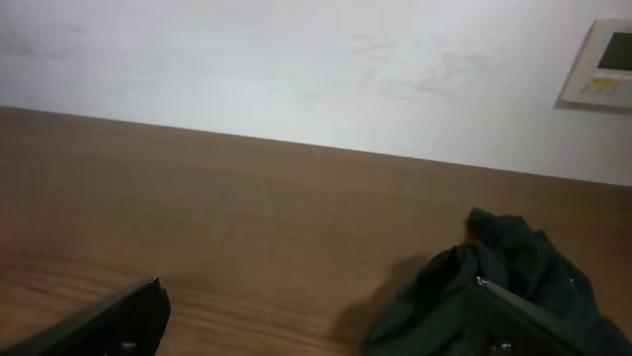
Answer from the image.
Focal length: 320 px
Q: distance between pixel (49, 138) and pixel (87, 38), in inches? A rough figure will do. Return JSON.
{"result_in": 8}

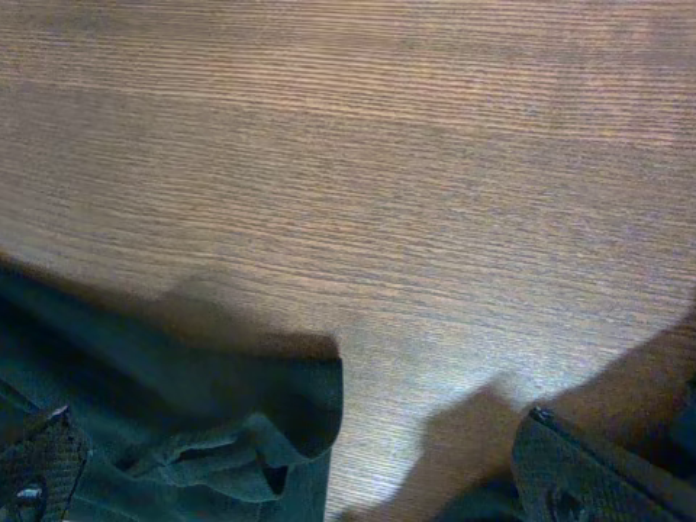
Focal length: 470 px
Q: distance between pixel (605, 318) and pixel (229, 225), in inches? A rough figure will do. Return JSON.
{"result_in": 8}

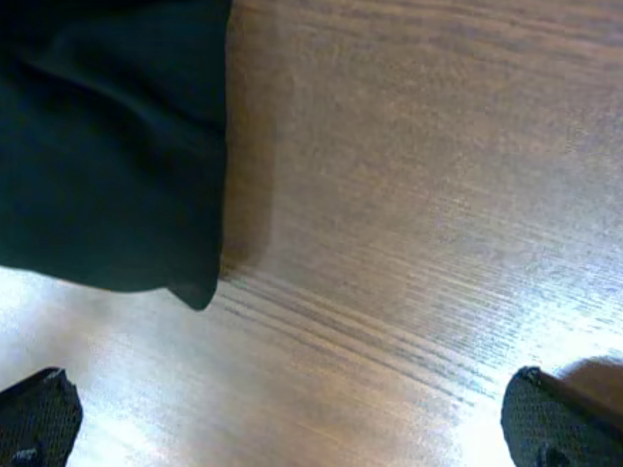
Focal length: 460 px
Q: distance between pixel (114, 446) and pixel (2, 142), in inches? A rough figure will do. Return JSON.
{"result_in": 11}

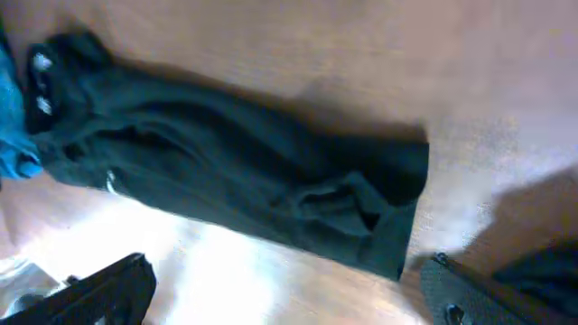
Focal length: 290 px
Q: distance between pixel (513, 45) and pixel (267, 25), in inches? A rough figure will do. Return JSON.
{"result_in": 7}

